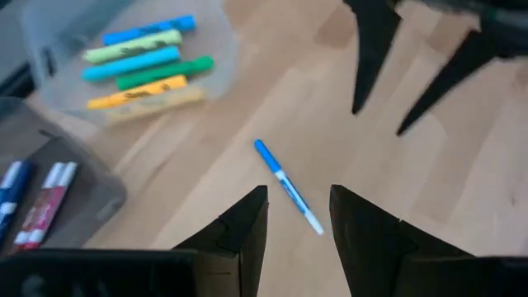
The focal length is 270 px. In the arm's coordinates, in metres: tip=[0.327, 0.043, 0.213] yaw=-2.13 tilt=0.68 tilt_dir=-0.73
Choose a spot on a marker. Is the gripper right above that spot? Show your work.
Marker: at (288, 186)
Spot straight below the gripper: (251, 224)
Offset right in the picture ~ 0.043 m
Offset up in the picture ~ 0.046 m
Picture right, in the arm's axes = (cos(yaw), sin(yaw)) = (cos(-2.13), sin(-2.13)) = (-0.531, -0.848)
Picture up, in the arm's axes = (-sin(yaw), cos(yaw)) = (0.848, -0.531)
Move = offset right * picture right + offset up * picture up = 0.043 * (-0.531, -0.848) + 0.046 * (0.848, -0.531) = (0.016, -0.061) m
Target = tip + move = (0.327, 0.043) + (0.016, -0.061) = (0.343, -0.018) m
Distance to move = sqrt(0.016**2 + (-0.061)**2) = 0.063 m
Lined up (within 0.02 m)? 0.063 >= 0.02, so no
